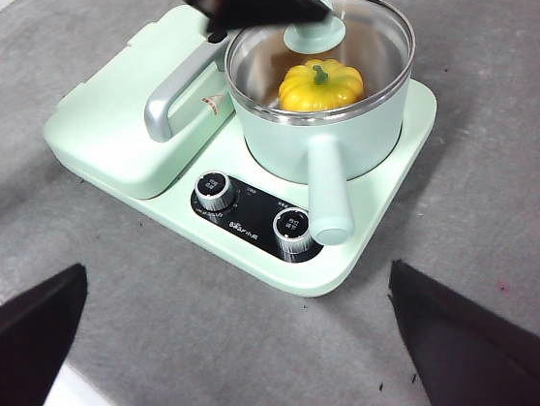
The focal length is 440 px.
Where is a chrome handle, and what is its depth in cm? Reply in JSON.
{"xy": [165, 95], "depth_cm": 40.6}
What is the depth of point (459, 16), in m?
0.572
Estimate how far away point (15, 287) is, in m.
0.457
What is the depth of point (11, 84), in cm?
68.2
